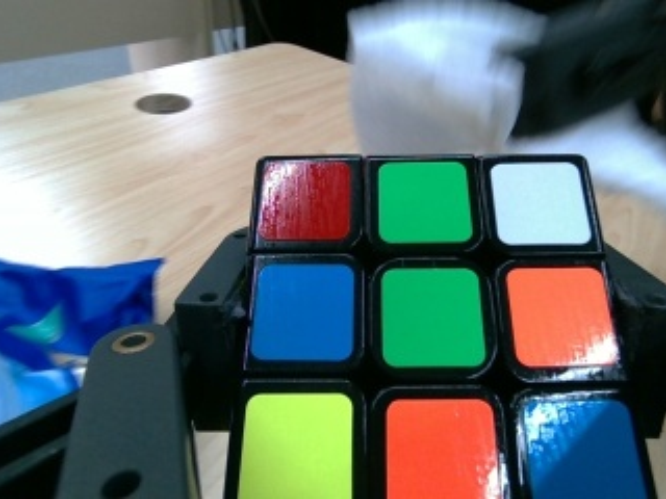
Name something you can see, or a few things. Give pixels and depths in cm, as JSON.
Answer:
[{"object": "scrambled colour cube", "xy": [421, 333], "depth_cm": 7.4}, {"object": "blue wipe pack", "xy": [15, 312], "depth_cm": 19.6}]

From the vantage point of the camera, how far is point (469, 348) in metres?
0.072

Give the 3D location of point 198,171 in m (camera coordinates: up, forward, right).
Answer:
(0.058, 0.340, -0.099)

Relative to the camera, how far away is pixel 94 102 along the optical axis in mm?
420

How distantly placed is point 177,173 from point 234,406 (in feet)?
0.959

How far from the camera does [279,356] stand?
0.075 meters

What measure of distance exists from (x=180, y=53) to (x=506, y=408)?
199.7 centimetres

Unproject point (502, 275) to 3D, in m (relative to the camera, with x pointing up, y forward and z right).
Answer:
(-0.005, 0.077, 0.030)

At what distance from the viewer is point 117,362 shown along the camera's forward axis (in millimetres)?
68

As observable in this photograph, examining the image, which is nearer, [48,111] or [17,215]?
[17,215]

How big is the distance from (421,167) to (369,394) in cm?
4.4

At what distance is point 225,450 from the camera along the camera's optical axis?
0.179m

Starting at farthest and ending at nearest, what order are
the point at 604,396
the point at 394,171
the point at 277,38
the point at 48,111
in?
the point at 277,38
the point at 48,111
the point at 394,171
the point at 604,396

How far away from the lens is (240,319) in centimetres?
7.8

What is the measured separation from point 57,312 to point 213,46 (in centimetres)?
180.9

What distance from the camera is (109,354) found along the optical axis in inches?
2.75

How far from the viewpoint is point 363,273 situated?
0.263 feet

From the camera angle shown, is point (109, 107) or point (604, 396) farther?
point (109, 107)
